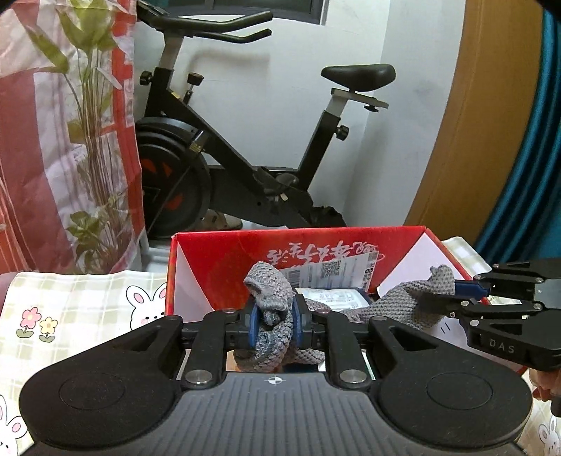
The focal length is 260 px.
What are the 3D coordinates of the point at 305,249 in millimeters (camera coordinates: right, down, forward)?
(30, 13, 275)

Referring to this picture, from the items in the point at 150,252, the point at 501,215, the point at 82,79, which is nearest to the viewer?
the point at 82,79

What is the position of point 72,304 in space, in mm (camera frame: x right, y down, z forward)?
(-286, 95, 277)

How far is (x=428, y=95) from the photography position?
631 mm

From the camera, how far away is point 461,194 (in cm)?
61.5

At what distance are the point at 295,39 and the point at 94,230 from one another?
100.7 centimetres

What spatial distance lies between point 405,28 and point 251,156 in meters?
0.885

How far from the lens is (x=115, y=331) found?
0.266m

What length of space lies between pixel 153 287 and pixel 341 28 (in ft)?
3.779

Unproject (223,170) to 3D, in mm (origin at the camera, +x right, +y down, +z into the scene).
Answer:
(-195, -246, 931)

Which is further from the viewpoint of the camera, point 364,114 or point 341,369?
point 364,114

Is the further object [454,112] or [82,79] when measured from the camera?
[454,112]

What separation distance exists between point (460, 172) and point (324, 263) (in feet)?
1.856

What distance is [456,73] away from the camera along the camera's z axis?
459 mm

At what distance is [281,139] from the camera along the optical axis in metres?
1.112

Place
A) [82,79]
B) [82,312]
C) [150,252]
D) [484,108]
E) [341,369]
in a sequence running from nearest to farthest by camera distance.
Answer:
[341,369] < [82,312] < [82,79] < [484,108] < [150,252]

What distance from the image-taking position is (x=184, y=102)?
756mm

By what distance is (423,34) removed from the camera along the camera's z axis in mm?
582

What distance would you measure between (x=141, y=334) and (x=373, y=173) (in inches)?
43.44

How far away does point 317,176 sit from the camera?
124.9 cm

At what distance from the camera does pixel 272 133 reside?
3.593 ft

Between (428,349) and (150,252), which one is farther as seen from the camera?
(150,252)

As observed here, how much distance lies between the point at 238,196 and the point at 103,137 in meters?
0.568
